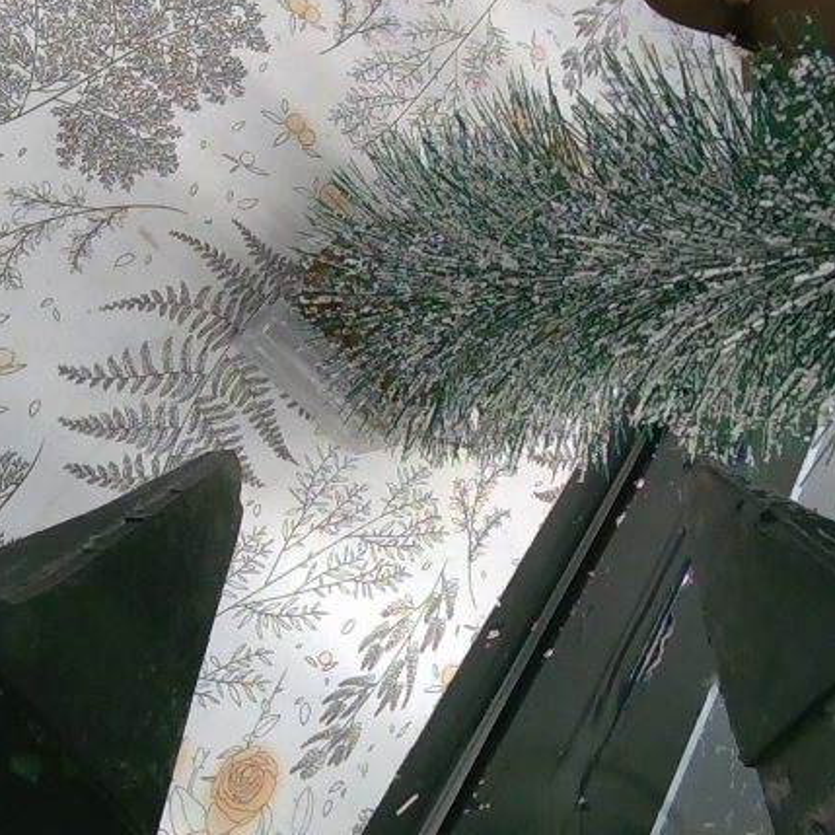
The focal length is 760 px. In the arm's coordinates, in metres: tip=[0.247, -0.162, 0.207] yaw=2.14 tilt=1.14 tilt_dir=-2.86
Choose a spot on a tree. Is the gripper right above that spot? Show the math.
Tree: pixel (703, 259)
Spot straight below the gripper: (201, 496)
Offset right in the image ≈ 0.058 m
Offset up in the image ≈ 0.051 m
Image right, in the arm's axes = (cos(yaw), sin(yaw)) = (cos(2.14), sin(2.14)) = (-0.539, 0.842)
Image up, in the arm's axes = (-sin(yaw), cos(yaw)) = (-0.842, -0.539)
Move = offset right × image right + offset up × image up = 0.058 × (-0.539, 0.842) + 0.051 × (-0.842, -0.539) = (-0.074, 0.021) m
Target = tip + move = (0.247, -0.162) + (-0.074, 0.021) = (0.173, -0.141) m
Length of the move = √((-0.074)² + 0.021²) = 0.077 m
Lined up (within 0.02 m)? 0.077 ≥ 0.02, so no
